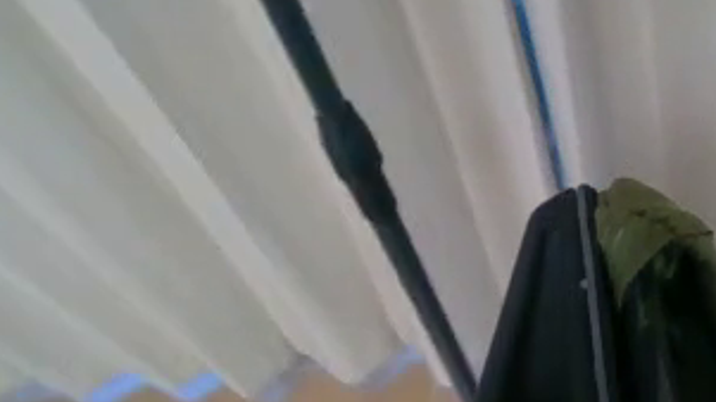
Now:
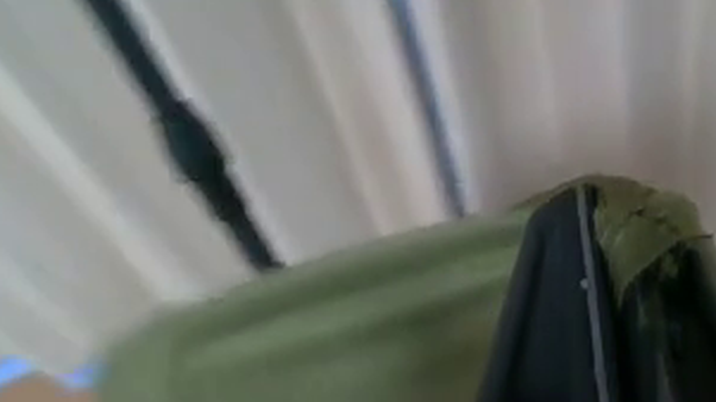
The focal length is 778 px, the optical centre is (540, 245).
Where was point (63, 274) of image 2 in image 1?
[180, 289]
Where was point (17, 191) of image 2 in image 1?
[142, 209]
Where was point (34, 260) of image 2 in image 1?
[155, 276]
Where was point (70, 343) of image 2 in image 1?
[182, 357]
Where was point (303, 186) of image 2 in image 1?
[413, 195]
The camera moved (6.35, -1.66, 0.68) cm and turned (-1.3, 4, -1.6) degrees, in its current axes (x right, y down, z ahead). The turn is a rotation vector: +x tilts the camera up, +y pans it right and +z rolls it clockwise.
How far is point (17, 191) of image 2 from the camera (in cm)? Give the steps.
Match in image 1: (142, 209)
Lens distortion: small
Corrected for the turn = (142, 209) rotated by (1.3, -4, 1.6) degrees = (72, 177)
Disparity in x = 72 - 17 = 55 px
Pixels from centre = 72 - 540 = -468 px
Depth = (focal length * move right - pixels from centre * move ahead) / disparity = (778 * 6.35 - (-468) * 0.68) / 55 = (4940.3 - (-318.24)) / 55 = 5258.54 / 55 = 95.6 cm
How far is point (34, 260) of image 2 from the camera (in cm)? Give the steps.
Match in image 1: (155, 276)
Lens distortion: small
Corrected for the turn = (155, 276) rotated by (1.3, -4, 1.6) degrees = (85, 247)
Disparity in x = 85 - 34 = 51 px
Pixels from centre = 85 - 540 = -455 px
Depth = (focal length * move right - pixels from centre * move ahead) / disparity = (778 * 6.35 - (-455) * 0.68) / 51 = (4940.3 - (-309.4)) / 51 = 5249.7 / 51 = 102.9 cm
